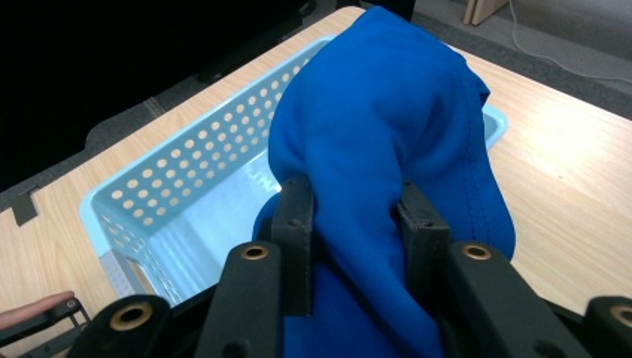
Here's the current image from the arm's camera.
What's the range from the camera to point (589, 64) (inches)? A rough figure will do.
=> 54 inches.
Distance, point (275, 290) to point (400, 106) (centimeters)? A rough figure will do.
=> 6 centimeters.
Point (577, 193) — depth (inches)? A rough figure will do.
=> 12 inches.
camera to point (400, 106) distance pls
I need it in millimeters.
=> 88 millimeters.
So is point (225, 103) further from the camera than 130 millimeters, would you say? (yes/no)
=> Yes.
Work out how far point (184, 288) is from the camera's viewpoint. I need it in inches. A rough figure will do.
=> 12 inches.
